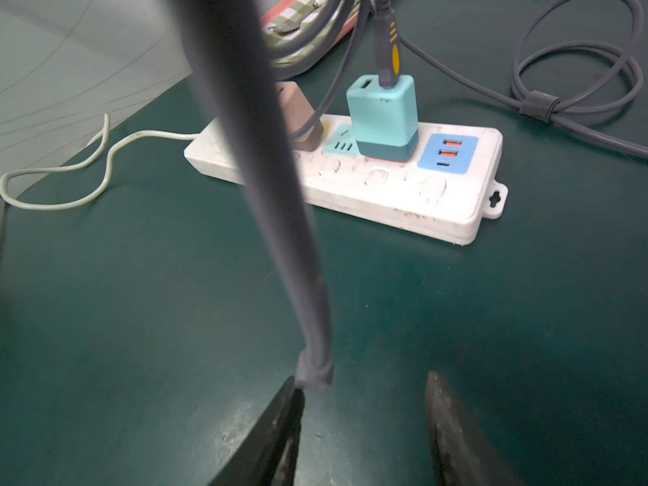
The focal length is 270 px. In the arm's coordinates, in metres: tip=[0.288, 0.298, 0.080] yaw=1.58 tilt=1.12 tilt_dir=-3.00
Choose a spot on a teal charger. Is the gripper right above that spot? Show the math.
Teal charger: at (382, 117)
Going straight down, the gripper lands at: (392, 414)
Offset right in the image: about 0.013 m (measured in the arm's xy plane; from this camera angle, the point appears left of the landing spot)
Offset up in the image: about 0.150 m
Image right, in the arm's axes = (cos(yaw), sin(yaw)) = (cos(1.58), sin(1.58)) = (-0.009, 1.000)
Image up, in the arm's axes = (-sin(yaw), cos(yaw)) = (-1.000, -0.009)
Move = offset right * image right + offset up * image up = 0.013 * (-0.009, 1.000) + 0.150 * (-1.000, -0.009) = (-0.150, 0.012) m
Target = tip + move = (0.288, 0.298) + (-0.150, 0.012) = (0.138, 0.310) m
Distance to move = sqrt((-0.150)^2 + 0.012^2) = 0.150 m
Lined up (within 0.02 m)? 0.150 >= 0.02, so no
